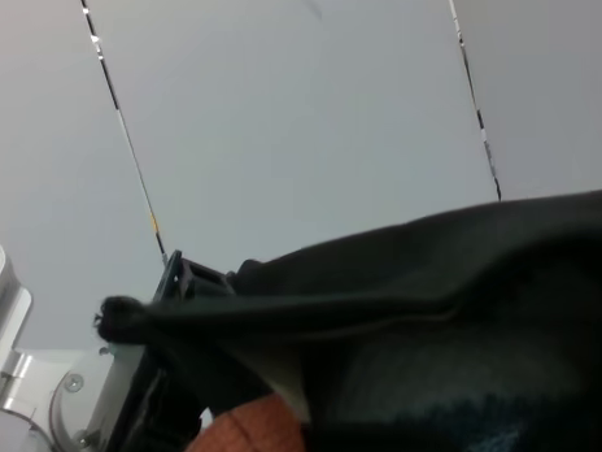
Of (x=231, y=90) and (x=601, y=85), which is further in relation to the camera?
(x=231, y=90)

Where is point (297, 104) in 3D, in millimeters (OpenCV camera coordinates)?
(-4, -136, 881)

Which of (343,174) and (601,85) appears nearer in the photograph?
(601,85)

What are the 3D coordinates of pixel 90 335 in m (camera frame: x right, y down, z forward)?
(-0.220, 0.115, 0.826)

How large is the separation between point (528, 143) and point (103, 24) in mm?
473

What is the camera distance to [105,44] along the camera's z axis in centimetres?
82.6

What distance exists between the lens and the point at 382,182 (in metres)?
0.909

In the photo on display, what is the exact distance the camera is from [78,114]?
32.29 inches

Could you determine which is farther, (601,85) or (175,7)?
(175,7)

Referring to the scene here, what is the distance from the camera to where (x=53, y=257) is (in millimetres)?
816

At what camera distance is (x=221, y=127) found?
0.859 m

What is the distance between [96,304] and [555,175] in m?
0.505

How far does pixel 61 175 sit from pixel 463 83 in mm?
469

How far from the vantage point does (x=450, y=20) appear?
0.928m

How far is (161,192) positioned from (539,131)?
410 millimetres

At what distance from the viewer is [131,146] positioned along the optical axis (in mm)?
835

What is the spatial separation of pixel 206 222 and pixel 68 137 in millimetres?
168

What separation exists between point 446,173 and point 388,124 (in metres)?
0.093

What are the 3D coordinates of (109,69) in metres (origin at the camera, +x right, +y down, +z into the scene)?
(-0.199, -0.163, 0.828)

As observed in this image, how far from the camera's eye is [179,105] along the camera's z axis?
0.847 metres

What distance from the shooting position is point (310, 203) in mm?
887
